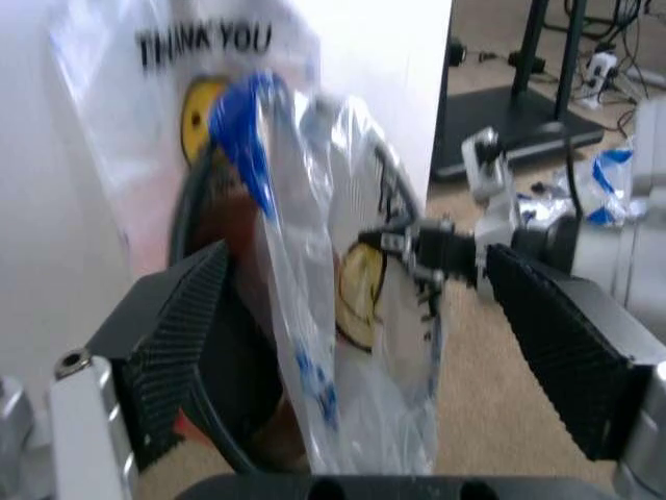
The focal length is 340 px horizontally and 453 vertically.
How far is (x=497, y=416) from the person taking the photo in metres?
0.604

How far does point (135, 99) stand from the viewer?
13.07 inches

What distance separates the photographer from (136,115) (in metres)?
0.335

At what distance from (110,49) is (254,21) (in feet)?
0.490

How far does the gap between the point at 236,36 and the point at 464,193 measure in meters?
0.875

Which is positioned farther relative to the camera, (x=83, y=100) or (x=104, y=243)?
(x=104, y=243)

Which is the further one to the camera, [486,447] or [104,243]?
[486,447]

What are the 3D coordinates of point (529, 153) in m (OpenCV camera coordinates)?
(0.660, -0.241, 1.112)

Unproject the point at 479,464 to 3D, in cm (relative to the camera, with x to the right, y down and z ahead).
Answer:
(24.7, 26.4, 55.5)

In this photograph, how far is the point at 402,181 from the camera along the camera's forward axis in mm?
337

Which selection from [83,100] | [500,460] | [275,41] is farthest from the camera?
[500,460]

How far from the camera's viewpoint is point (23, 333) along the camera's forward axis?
1.277 ft

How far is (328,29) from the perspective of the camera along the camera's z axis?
1.651 feet

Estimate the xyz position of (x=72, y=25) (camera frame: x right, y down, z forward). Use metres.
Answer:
(-0.230, -0.150, 0.299)

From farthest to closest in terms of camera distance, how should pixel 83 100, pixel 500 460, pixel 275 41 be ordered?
pixel 500 460 → pixel 275 41 → pixel 83 100

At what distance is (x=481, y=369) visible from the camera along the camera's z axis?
26.31 inches

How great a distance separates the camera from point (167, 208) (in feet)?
1.228

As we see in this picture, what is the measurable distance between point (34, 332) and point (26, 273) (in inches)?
2.42

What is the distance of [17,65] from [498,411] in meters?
0.751

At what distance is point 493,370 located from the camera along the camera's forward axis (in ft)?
2.180

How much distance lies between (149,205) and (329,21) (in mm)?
324

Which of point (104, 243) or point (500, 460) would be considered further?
point (500, 460)

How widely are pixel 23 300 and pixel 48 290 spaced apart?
0.023 meters
